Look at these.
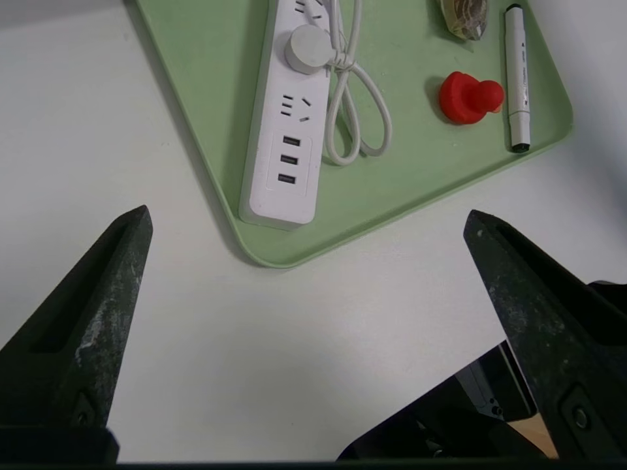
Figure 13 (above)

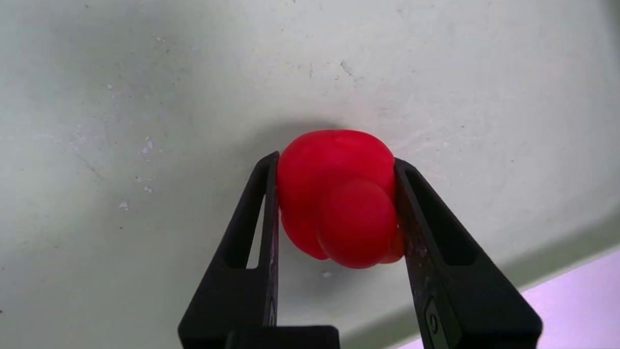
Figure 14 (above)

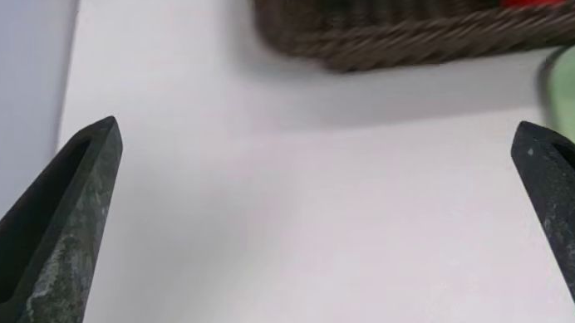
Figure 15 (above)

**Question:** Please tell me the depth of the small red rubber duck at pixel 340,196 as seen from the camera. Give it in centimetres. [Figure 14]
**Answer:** 11.5cm.

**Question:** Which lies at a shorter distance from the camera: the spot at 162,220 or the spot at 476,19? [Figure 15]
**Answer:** The spot at 476,19.

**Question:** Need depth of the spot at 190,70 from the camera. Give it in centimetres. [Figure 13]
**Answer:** 30.6cm.

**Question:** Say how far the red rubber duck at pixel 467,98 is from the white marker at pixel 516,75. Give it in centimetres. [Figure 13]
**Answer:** 8.5cm.

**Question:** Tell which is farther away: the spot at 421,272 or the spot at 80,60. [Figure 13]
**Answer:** The spot at 421,272.

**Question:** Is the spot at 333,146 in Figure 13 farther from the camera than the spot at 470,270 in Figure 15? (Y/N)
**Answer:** N.

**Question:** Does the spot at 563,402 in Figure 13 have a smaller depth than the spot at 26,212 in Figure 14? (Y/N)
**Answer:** Y.

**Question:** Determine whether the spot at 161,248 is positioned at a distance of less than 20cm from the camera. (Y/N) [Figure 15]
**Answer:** N.

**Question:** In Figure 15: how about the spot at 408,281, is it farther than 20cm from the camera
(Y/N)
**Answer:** Y.

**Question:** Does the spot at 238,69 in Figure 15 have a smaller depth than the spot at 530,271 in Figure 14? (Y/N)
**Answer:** N.

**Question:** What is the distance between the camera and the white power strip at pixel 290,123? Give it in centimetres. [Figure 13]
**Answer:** 29.8cm.

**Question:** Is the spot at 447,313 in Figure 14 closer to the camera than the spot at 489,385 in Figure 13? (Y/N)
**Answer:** Y.

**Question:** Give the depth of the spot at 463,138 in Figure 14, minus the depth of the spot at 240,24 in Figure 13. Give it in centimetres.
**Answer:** -19.1cm.

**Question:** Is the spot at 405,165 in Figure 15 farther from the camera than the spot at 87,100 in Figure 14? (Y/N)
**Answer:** Y.

